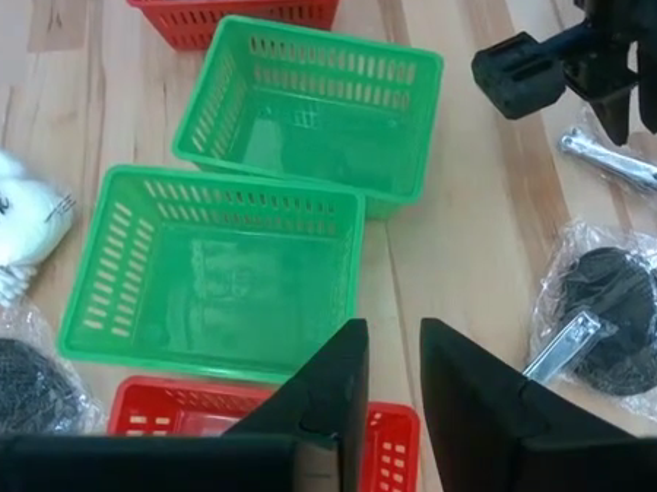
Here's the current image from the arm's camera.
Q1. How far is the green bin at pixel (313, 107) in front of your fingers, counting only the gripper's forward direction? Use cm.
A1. 28.3 cm or so.

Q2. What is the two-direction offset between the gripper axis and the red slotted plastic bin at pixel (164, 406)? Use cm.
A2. The gripper should go 12.1 cm to the left and 11.7 cm down.

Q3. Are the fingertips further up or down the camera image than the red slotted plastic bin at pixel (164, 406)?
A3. In the camera image, the fingertips appear further up.

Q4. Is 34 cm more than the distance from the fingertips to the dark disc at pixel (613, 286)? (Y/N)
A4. Y

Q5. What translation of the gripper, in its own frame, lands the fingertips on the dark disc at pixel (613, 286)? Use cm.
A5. The hand-frame displacement from the fingertips to the dark disc at pixel (613, 286) is 15.8 cm to the right, 6.8 cm down and 18.6 cm forward.

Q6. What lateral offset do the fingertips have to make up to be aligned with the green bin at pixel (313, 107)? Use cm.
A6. Should be 4.4 cm to the left.

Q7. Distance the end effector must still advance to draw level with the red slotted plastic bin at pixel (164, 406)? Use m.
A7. 0.127 m forward.

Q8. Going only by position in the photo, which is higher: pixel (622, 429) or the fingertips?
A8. The fingertips are higher in the photo.

